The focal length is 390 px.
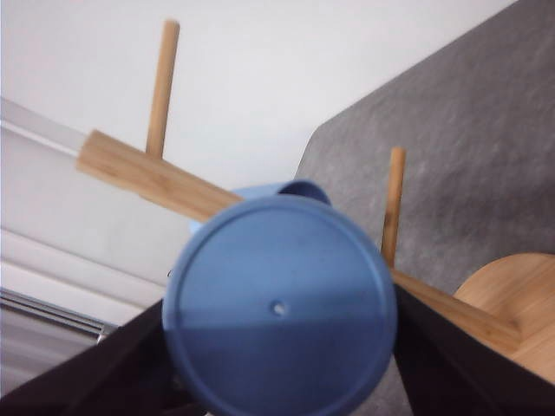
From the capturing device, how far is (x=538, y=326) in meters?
0.29

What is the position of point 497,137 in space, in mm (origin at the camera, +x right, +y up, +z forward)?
(230, 76, 428)

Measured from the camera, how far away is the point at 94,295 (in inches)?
73.74

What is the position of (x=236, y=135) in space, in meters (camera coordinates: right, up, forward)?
(-0.134, 0.196, 1.075)

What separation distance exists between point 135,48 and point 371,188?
0.62 metres

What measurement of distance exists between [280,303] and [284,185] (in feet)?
0.58

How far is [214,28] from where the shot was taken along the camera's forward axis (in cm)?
77.6

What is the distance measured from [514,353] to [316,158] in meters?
0.68

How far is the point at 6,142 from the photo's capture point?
1531 millimetres

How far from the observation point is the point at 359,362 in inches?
3.57

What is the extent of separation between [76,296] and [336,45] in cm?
174.1

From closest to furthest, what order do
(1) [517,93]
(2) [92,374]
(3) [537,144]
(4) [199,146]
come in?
(2) [92,374] < (3) [537,144] < (1) [517,93] < (4) [199,146]

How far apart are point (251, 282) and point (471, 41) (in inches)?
23.24

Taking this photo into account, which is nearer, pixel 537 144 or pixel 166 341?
pixel 166 341

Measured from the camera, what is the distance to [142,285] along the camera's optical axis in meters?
1.88

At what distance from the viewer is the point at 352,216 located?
25.47 inches

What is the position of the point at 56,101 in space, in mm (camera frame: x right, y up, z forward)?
(-667, 308, 1153)

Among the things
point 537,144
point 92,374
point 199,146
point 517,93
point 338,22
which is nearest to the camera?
point 92,374

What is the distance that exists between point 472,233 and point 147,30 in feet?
2.46

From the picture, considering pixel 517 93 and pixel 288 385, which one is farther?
pixel 517 93

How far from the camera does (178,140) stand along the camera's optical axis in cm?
116.2

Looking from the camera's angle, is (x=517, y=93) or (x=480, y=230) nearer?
(x=480, y=230)

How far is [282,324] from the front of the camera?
0.304 ft
